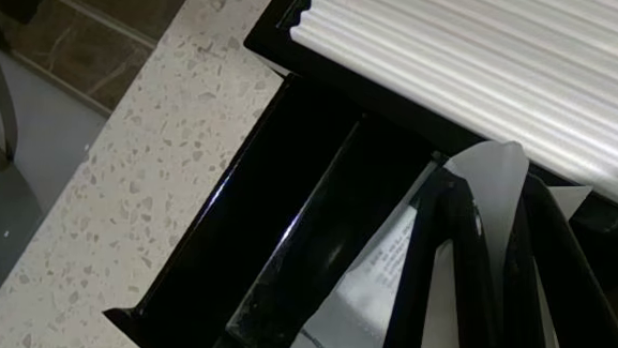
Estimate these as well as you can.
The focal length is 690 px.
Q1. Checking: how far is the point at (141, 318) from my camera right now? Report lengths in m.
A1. 0.199 m

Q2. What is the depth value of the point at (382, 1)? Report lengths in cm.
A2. 16.8 cm

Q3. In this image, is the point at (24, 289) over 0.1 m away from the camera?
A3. Yes

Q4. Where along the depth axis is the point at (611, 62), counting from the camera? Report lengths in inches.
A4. 5.4 in

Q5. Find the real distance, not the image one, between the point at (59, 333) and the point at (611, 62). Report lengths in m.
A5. 0.226 m

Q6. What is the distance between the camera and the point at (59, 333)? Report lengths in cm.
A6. 28.0 cm

